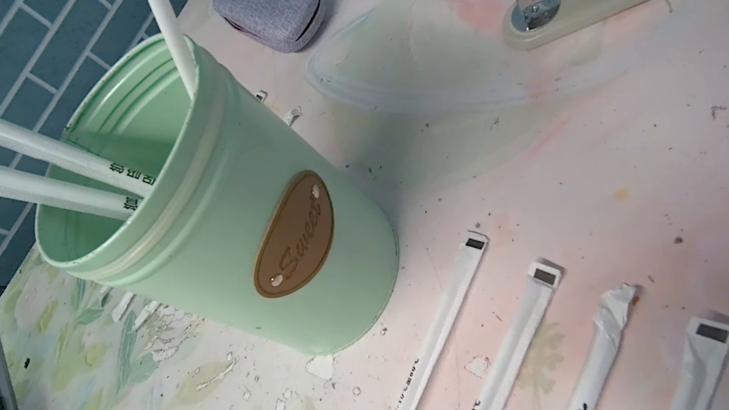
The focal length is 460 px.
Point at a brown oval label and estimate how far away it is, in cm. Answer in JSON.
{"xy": [299, 240], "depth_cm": 21.4}
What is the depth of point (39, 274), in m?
0.56
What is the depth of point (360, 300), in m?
0.26
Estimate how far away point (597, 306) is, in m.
0.22
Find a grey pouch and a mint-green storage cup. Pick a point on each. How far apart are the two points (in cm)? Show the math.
Grey pouch: at (271, 5), depth ≈ 41.8 cm
Mint-green storage cup: at (230, 162), depth ≈ 17.9 cm
Gap in the image plane ≈ 17.0 cm
Depth gap = 41.8 − 17.9 = 23.9 cm
Distance = √(gap in the image plane² + depth gap²) = √(17.0² + 23.9²) = 29.3 cm
